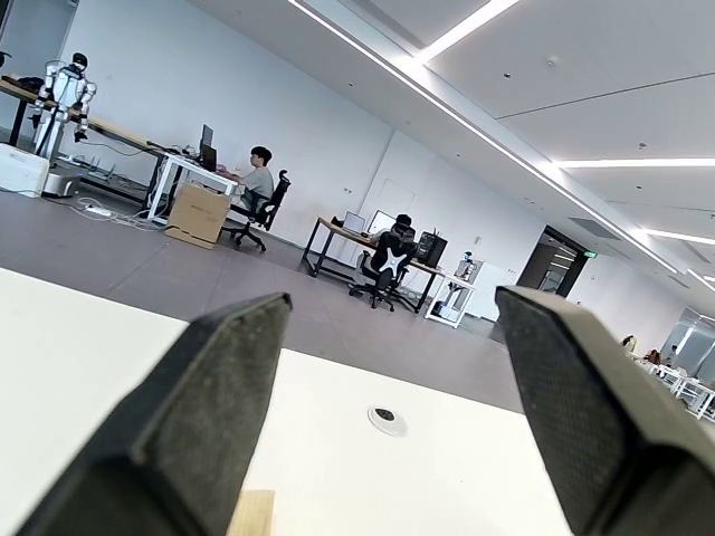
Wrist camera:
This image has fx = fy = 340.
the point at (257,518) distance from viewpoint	25.0cm
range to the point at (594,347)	6.1cm
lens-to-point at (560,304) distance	7.5cm
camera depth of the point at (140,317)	45.0cm
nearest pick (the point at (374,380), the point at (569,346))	the point at (569,346)
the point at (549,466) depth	7.1cm
